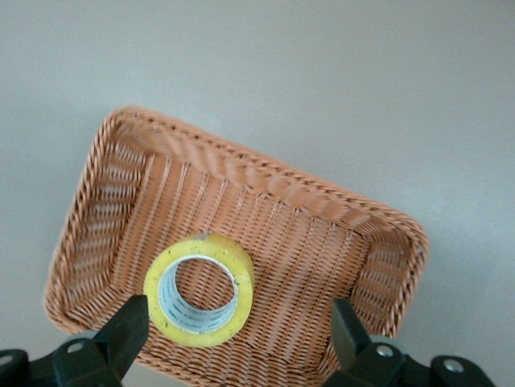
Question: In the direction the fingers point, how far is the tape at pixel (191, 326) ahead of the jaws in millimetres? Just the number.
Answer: 156

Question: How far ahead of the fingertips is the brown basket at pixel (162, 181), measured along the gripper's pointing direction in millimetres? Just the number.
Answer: 203

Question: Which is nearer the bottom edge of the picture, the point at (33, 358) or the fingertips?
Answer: the point at (33, 358)

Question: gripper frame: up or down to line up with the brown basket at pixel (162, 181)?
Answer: up

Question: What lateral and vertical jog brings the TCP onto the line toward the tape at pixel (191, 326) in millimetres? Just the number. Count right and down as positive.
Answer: [-62, +89]

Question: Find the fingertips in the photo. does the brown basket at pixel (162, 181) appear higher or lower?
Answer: higher

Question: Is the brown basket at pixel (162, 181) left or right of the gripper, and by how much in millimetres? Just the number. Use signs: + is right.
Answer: -104

